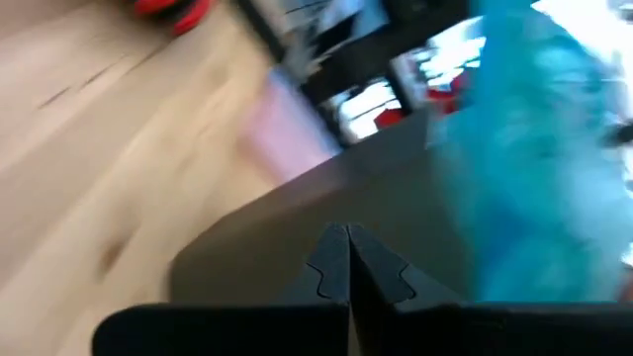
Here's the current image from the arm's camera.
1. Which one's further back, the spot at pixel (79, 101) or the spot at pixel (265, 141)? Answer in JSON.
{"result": "spot at pixel (265, 141)"}
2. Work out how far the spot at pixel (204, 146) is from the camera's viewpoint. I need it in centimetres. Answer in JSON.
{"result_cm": 35.3}
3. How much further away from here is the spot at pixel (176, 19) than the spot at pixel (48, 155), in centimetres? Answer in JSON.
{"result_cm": 9.5}
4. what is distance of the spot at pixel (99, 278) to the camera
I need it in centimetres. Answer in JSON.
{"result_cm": 22.2}
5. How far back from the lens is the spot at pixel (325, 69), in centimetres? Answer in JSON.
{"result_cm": 58.4}
